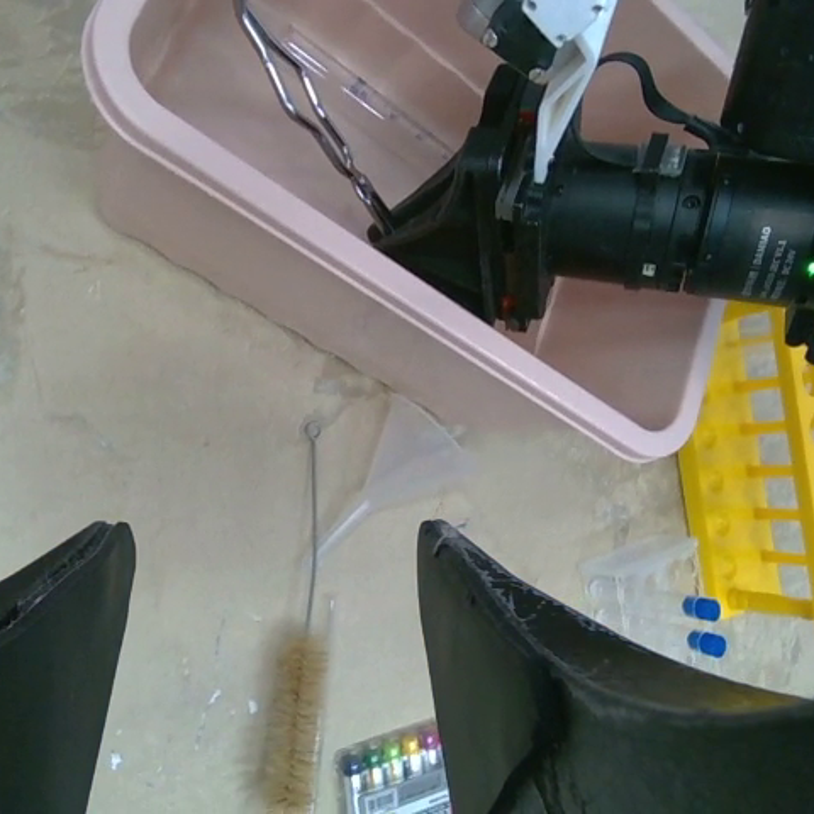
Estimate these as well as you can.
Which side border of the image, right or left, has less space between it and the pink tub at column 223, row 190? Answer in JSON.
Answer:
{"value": "left"}
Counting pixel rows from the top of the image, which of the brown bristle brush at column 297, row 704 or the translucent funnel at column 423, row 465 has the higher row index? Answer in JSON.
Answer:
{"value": "the brown bristle brush"}
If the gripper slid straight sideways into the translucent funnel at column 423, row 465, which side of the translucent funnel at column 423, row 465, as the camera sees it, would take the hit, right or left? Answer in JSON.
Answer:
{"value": "left"}
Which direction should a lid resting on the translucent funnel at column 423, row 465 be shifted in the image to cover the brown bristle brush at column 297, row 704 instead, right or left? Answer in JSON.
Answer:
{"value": "left"}
